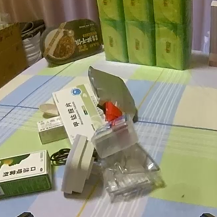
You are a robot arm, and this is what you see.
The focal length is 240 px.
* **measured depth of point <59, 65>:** 30.3 inches
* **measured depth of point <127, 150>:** 12.6 inches
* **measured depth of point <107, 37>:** 28.0 inches
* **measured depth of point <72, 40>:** 30.1 inches
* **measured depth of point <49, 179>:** 12.6 inches
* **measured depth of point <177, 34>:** 23.6 inches
